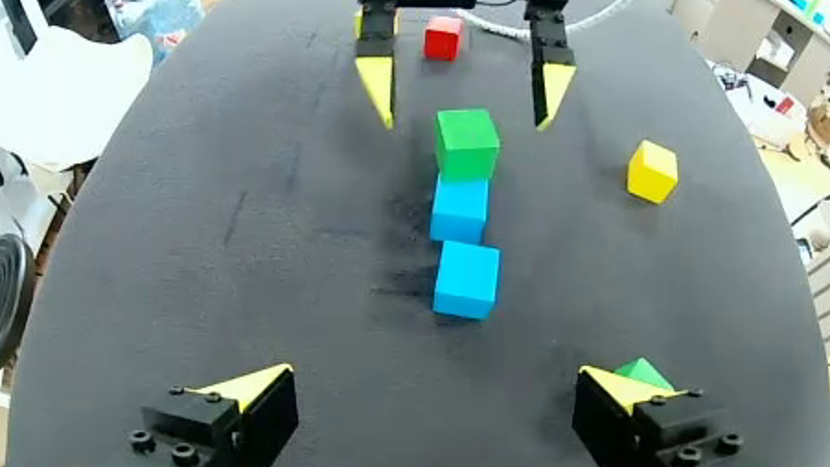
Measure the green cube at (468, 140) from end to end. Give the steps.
True size ≈ 4.0 cm
Edges: (468, 109), (468, 179)
Size in the image = 179 - 109 = 70 px
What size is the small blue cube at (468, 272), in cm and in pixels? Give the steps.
True size ≈ 3.9 cm
Edges: (461, 317), (473, 245)
Size in the image = √((473 - 461)² + (317 - 245)²) = 73 px
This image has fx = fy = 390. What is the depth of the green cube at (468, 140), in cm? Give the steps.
Distance from the camera = focal length · true size / size in the image = 390 · 4.0 / 70 = 22.3 cm
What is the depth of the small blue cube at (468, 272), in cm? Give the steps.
Distance from the camera = focal length · true size / size in the image = 390 · 3.9 / 73 = 20.8 cm
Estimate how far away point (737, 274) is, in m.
0.238
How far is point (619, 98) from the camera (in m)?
0.333
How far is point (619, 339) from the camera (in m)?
0.210
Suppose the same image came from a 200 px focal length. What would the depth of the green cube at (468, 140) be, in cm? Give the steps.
Distance from the camera = focal length · true size / size in the image = 200 · 4.0 / 70 = 11.4 cm
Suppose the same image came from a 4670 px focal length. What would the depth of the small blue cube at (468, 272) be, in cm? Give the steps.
Distance from the camera = focal length · true size / size in the image = 4670 · 3.9 / 73 = 249.5 cm
